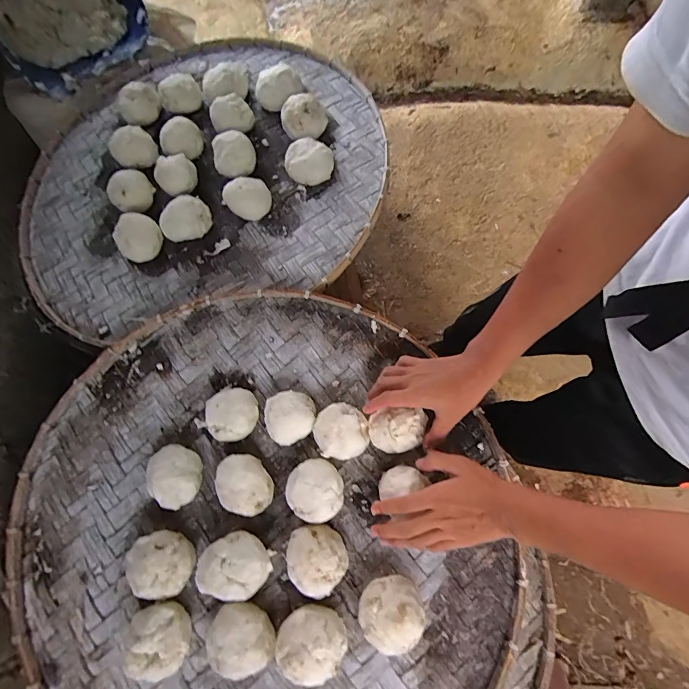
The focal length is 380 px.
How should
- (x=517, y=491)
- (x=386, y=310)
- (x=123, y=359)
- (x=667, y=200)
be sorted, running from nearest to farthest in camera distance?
(x=667, y=200) < (x=517, y=491) < (x=123, y=359) < (x=386, y=310)

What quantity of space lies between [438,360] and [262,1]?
1990 mm

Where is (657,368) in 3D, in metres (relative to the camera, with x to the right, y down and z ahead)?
(0.351, 0.027, 0.431)

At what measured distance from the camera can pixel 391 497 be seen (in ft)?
1.64

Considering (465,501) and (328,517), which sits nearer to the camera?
(465,501)

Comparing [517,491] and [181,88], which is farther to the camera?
[181,88]

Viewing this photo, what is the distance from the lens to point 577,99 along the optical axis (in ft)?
5.07

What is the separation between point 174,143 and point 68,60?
41.7cm

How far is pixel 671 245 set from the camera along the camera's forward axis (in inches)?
16.46

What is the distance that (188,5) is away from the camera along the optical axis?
1.69 metres

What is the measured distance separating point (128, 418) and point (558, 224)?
61.9 centimetres

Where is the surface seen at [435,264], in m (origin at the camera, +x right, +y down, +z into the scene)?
(0.317, -0.278, 1.337)

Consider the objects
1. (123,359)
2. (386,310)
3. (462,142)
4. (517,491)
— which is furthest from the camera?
(462,142)

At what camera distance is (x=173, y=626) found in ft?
1.58

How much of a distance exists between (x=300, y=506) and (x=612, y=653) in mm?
1035

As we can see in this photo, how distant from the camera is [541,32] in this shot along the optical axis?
1.53 m

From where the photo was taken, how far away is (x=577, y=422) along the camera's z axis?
0.55m

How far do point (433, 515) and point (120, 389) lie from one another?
1.619 ft

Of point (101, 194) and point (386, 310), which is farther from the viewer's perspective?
point (386, 310)

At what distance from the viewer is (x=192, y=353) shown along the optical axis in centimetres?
59.6

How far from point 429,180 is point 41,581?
4.853ft

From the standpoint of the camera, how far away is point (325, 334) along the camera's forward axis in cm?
59.4

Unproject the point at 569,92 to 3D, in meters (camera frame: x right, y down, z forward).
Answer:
(0.905, -1.010, 1.541)
